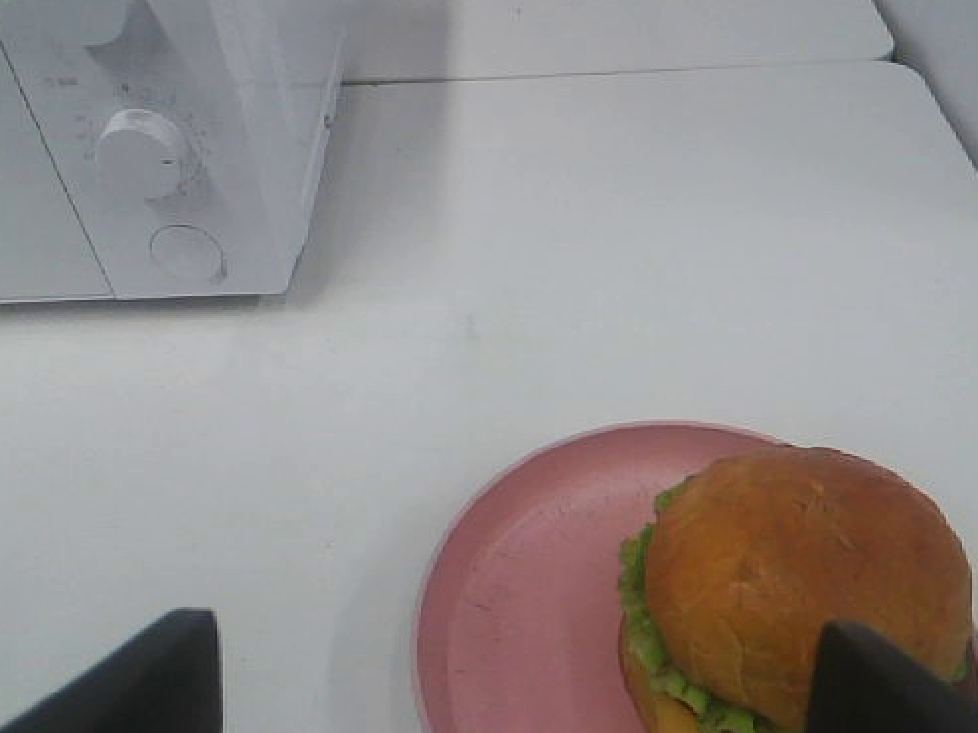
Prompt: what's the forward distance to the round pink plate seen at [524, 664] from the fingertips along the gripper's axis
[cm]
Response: 21.6 centimeters

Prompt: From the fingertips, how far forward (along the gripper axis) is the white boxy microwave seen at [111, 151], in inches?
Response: 14.2 inches

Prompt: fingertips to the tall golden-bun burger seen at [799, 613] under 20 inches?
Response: yes

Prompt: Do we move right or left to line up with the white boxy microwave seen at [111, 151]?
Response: left

